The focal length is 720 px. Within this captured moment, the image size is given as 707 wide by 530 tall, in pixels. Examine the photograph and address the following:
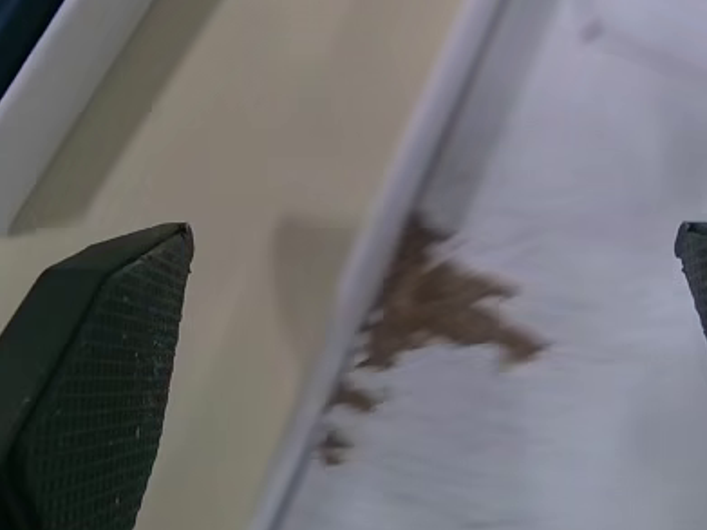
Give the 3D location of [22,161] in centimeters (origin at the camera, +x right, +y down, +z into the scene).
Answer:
(-6.0, -1.9, 13.0)

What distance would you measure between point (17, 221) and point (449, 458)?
9.0 centimetres

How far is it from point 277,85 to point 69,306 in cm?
7.3

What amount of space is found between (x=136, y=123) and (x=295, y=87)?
0.030 meters

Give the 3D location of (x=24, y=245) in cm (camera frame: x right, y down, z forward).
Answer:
(-6.0, -0.4, 13.3)

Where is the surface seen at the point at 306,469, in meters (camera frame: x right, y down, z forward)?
(-0.008, 0.036, 0.132)

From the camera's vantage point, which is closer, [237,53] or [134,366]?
[134,366]

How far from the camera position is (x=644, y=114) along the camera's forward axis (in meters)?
0.127

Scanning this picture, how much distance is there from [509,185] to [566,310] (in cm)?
2.5

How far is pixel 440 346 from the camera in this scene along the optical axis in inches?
5.16

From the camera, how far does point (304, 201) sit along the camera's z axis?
0.133 meters

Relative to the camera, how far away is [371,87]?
0.432ft

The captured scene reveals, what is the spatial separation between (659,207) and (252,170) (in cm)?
7.4

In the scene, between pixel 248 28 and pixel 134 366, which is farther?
pixel 248 28

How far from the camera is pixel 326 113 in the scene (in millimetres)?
132

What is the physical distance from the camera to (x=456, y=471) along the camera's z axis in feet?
0.430

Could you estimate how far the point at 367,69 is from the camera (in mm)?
132

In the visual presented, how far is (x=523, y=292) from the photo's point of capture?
129 mm

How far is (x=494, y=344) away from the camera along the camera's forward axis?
13.0cm

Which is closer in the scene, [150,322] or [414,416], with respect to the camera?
[150,322]

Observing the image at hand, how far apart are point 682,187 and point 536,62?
0.114 ft
